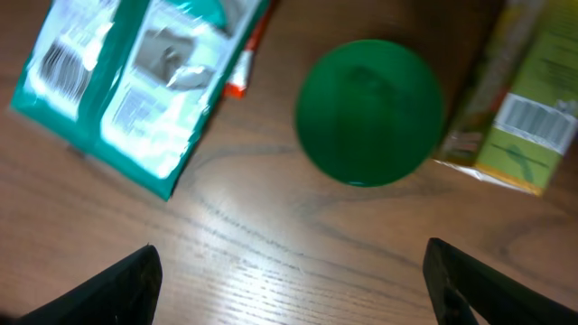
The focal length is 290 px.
In this image, which way should the gripper move vertically to get closer to the barcode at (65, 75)? Answer up or down.
up
Which horizontal side of the barcode does the robot's hand occupy in the photo?
right
In the wrist camera image, does the barcode need to be moved right or left to be at the package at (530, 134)?
right
Down or up in the picture: which way must the package go to end up at the barcode?
up
